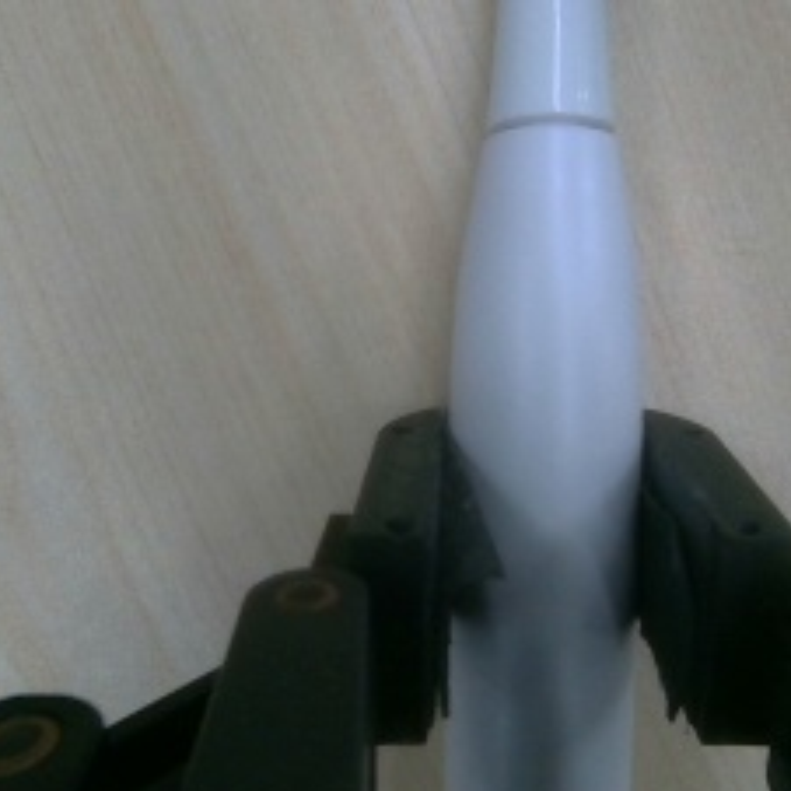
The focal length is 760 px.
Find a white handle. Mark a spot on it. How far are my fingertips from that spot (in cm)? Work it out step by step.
Where the fingertips would meet: pixel (527, 464), depth ~ 11.2 cm
White handle: pixel (544, 435), depth ~ 8.3 cm
Forward = object depth - fingertip depth = 8.3 - 11.2 = -2.9 cm
Right of the fingertips ~ -0.1 cm
Down from the fingertips ~ -0.5 cm
Distance = sqrt(forward**2 + right**2 + down**2) = sqrt((-2.9)**2 + (-0.1)**2 + (-0.5)**2) = 2.9 cm
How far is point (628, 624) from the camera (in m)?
0.09
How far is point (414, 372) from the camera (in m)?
0.11
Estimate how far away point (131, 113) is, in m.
0.11
